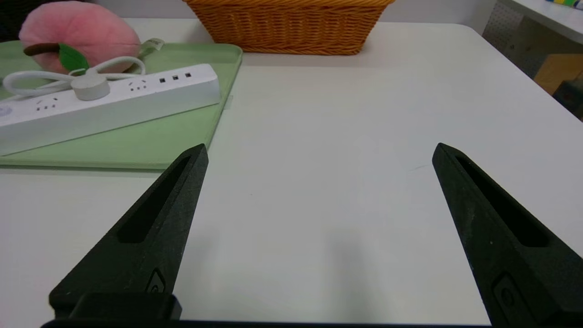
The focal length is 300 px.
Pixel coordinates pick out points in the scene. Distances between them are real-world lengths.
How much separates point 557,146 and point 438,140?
0.115 m

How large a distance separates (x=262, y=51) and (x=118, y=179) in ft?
0.962

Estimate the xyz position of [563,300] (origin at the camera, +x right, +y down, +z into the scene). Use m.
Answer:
(0.056, 0.028, 0.061)

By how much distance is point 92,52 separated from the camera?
34.1 cm

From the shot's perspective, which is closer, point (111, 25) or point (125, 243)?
point (125, 243)

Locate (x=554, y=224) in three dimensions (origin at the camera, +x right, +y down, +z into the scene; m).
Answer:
(0.194, 0.044, 0.219)

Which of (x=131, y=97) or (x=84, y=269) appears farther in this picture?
(x=131, y=97)

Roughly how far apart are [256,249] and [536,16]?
77.9 centimetres

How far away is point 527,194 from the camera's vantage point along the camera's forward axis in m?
0.241

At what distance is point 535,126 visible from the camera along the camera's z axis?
310 millimetres

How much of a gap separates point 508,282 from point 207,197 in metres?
0.206

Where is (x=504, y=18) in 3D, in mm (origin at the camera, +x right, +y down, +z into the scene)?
(608, -425, 844)

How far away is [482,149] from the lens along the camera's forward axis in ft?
0.925

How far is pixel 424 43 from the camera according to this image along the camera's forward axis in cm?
47.9

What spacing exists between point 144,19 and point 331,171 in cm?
53.2

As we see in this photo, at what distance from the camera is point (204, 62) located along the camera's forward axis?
16.25 inches

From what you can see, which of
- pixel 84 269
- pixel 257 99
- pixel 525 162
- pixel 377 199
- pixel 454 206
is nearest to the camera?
pixel 84 269

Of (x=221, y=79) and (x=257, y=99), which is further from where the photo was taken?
(x=221, y=79)

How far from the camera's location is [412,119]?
31.9 centimetres

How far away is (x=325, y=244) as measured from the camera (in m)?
0.207

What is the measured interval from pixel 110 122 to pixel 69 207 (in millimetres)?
102

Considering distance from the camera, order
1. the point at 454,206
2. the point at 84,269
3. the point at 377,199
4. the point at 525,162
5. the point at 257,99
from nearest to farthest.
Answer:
the point at 84,269 < the point at 454,206 < the point at 377,199 < the point at 525,162 < the point at 257,99

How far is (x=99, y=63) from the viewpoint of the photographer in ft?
1.142
